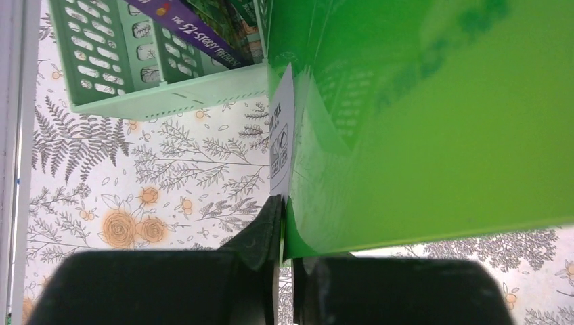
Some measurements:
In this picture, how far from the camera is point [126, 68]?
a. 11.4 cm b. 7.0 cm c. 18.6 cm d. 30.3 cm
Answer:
d
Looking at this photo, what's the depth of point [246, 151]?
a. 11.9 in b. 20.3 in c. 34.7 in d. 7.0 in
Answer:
a
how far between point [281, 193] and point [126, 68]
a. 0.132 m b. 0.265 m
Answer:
b
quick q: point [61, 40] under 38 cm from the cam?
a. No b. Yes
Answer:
b
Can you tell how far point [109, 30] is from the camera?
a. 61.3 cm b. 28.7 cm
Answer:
b
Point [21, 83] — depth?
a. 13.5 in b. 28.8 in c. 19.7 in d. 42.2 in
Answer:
a
